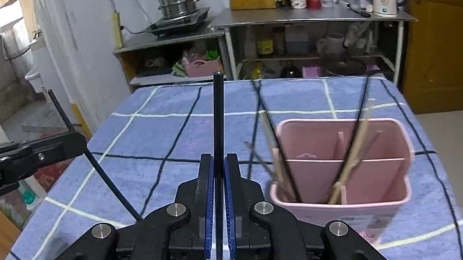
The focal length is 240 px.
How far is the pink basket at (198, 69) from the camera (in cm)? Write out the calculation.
True span: about 21.8 cm
Edges: (185, 69), (221, 66)
Apparent span = sqrt((221 - 185)^2 + (69 - 66)^2) = 36 px
Depth = focal length * true span / apparent span = 240 * 21.8 / 36 = 145.3 cm
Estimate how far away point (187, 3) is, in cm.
139.1
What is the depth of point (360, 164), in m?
0.213
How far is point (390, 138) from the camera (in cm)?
22.9
